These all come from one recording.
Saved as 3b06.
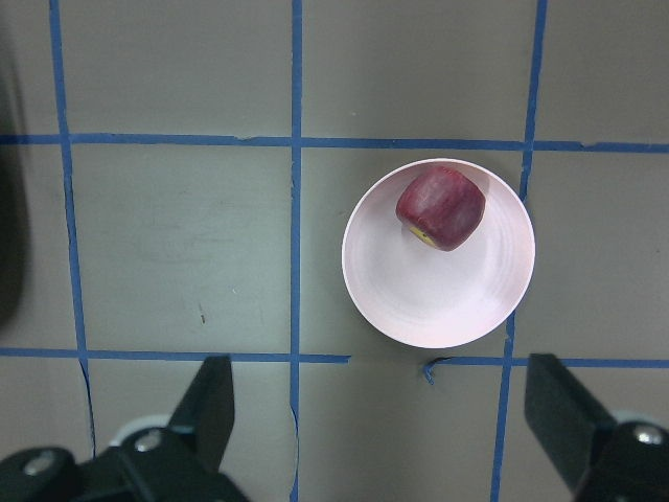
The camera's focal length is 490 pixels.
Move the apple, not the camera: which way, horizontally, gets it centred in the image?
left
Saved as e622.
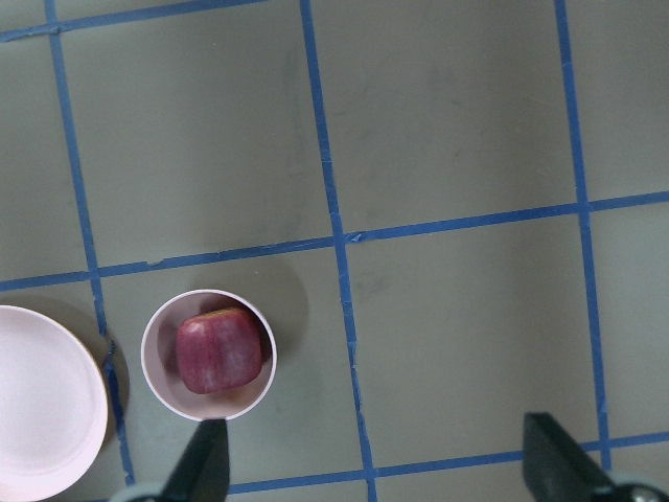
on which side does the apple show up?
left
